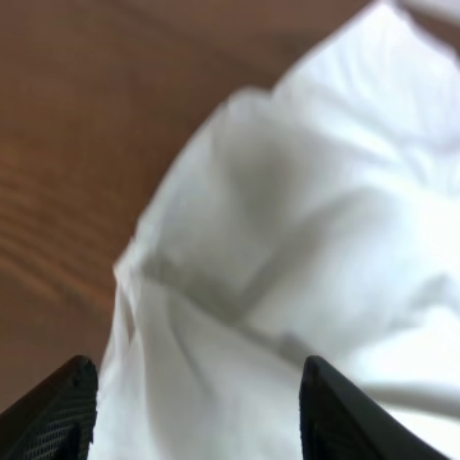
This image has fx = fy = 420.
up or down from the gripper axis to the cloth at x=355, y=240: Down
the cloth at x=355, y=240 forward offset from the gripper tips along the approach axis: 7.0 inches
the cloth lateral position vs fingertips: Right 4.4 inches
